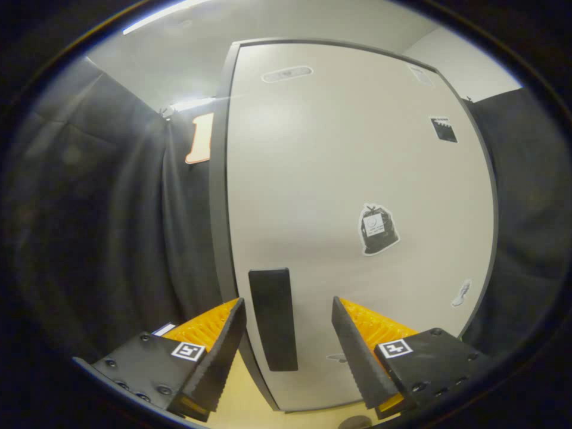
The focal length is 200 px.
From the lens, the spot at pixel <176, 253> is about 74.3 centimetres away.
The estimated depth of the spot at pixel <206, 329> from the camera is 8.5 centimetres.
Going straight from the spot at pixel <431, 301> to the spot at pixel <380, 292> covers 7.6 centimetres.
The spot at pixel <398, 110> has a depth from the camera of 16.7 centimetres.
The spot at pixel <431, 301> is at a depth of 15.4 centimetres.
